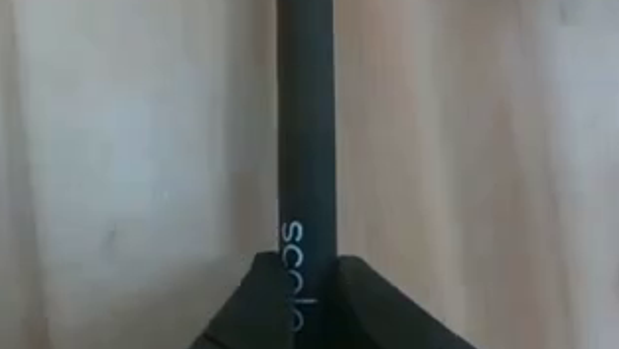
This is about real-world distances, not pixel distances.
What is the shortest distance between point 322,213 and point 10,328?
0.167 feet

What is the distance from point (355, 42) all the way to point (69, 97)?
0.196 ft

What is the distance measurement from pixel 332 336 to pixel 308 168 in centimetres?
2.7

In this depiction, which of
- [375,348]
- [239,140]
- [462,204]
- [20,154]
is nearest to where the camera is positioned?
[375,348]

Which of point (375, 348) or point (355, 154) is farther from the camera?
point (355, 154)

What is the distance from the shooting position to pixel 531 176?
15.7cm

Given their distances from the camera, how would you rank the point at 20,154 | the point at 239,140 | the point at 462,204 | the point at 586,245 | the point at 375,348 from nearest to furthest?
the point at 375,348, the point at 20,154, the point at 239,140, the point at 462,204, the point at 586,245

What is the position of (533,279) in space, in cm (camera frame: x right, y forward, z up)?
(5.1, 15.4, -2.4)

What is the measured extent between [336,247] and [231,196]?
23 millimetres

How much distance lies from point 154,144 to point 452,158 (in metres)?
0.068

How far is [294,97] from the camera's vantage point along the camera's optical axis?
0.105m

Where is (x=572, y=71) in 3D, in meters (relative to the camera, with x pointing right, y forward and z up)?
(0.066, 0.169, 0.026)

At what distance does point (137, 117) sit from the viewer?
107 millimetres

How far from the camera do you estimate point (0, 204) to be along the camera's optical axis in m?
0.094

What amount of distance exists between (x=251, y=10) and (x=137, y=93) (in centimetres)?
2.8

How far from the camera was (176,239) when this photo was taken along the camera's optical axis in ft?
0.357

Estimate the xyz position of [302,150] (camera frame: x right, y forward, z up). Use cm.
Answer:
(-0.1, 10.3, 0.4)

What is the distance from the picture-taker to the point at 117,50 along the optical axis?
106mm

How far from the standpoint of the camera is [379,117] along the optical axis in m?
0.135

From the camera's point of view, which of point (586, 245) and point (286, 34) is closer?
point (286, 34)

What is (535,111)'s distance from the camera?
16.0 centimetres

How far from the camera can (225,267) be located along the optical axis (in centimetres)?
11.3

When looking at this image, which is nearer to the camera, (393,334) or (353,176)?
(393,334)
